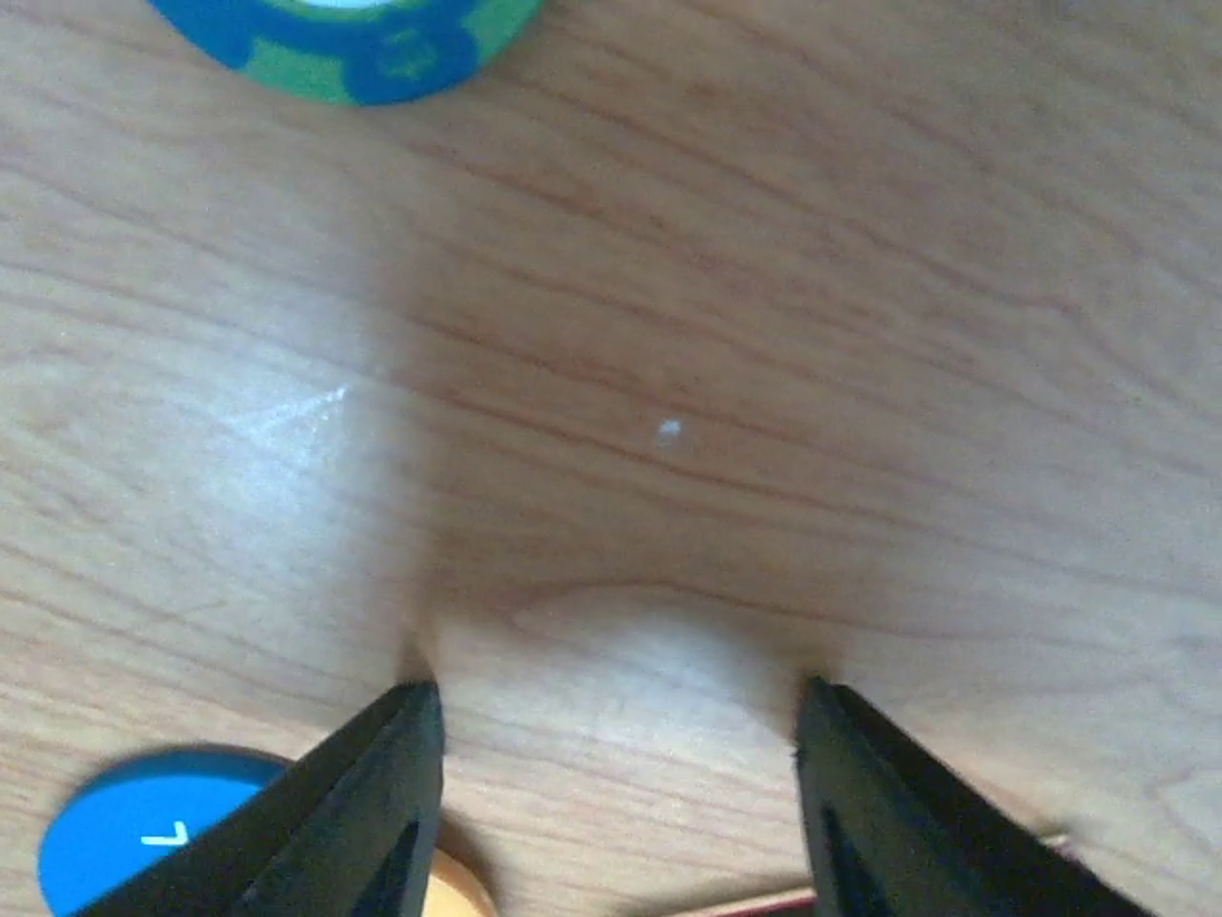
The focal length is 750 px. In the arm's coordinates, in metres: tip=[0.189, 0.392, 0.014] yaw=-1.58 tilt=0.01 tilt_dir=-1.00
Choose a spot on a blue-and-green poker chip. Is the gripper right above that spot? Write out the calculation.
Blue-and-green poker chip: at (401, 48)
Where the gripper would land: (620, 718)
Offset right in the image: about -0.019 m
Offset up in the image: about 0.076 m
Image right, in the arm's axes = (cos(yaw), sin(yaw)) = (cos(-1.58), sin(-1.58)) = (-0.009, -1.000)
Image up, in the arm's axes = (-sin(yaw), cos(yaw)) = (1.000, -0.009)
Move = offset right * image right + offset up * image up = -0.019 * (-0.009, -1.000) + 0.076 * (1.000, -0.009) = (0.076, 0.018) m
Goal = tip + move = (0.189, 0.392) + (0.076, 0.018) = (0.265, 0.410) m
Distance to move = sqrt(0.076^2 + 0.018^2) = 0.078 m
Lined up (within 0.02 m)? 0.078 >= 0.02, so no
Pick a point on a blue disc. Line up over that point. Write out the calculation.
Blue disc: at (149, 803)
Where the gripper would land: (620, 718)
Offset right in the image: about -0.060 m
Offset up in the image: about -0.010 m
Image right, in the arm's axes = (cos(yaw), sin(yaw)) = (cos(-1.58), sin(-1.58)) = (-0.009, -1.000)
Image up, in the arm's axes = (-sin(yaw), cos(yaw)) = (1.000, -0.009)
Move = offset right * image right + offset up * image up = -0.060 * (-0.009, -1.000) + (-0.010) * (1.000, -0.009) = (-0.009, 0.060) m
Goal = tip + move = (0.189, 0.392) + (-0.009, 0.060) = (0.180, 0.452) m
Distance to move = sqrt((-0.009)^2 + 0.060^2) = 0.061 m
Lined up before moving (within 0.02 m)? 0.061 >= 0.02, so no
